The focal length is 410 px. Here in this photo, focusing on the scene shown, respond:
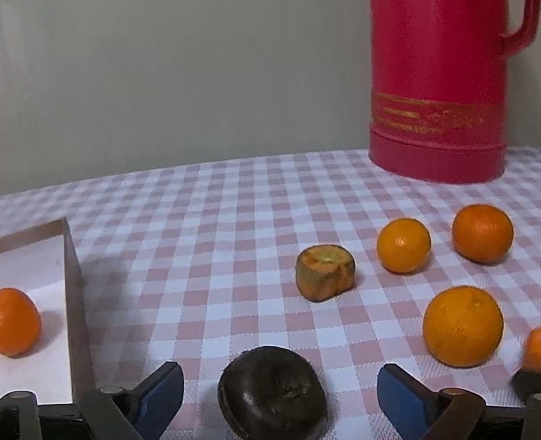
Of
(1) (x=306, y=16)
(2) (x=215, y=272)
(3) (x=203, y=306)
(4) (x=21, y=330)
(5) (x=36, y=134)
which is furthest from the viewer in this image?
(5) (x=36, y=134)

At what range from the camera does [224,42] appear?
0.454 m

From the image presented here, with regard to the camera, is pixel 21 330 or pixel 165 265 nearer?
pixel 21 330

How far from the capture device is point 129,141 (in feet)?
1.635

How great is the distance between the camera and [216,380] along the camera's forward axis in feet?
0.591

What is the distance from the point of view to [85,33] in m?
0.436

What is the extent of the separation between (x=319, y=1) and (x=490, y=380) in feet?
1.413

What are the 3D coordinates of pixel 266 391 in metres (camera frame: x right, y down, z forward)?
(-0.002, 0.061, 0.140)

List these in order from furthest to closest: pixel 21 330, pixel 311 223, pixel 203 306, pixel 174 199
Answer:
1. pixel 174 199
2. pixel 311 223
3. pixel 203 306
4. pixel 21 330

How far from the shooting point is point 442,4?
12.13 inches

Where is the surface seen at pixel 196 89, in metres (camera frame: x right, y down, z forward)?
(-0.088, -0.157, 0.476)

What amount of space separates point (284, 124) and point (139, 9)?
0.228 meters

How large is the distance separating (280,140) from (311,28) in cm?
14.5

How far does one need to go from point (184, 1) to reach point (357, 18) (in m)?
0.202

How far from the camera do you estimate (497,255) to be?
235 mm

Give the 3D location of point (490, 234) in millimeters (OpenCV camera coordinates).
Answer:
(136, 6, 232)

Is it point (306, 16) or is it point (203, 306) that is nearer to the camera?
point (203, 306)

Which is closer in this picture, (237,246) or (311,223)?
(237,246)

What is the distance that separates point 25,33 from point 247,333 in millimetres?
480

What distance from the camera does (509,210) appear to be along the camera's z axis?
0.314 meters

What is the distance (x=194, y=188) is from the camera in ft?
1.315

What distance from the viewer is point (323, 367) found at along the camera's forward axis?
182 millimetres

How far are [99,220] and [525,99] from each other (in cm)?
54.6
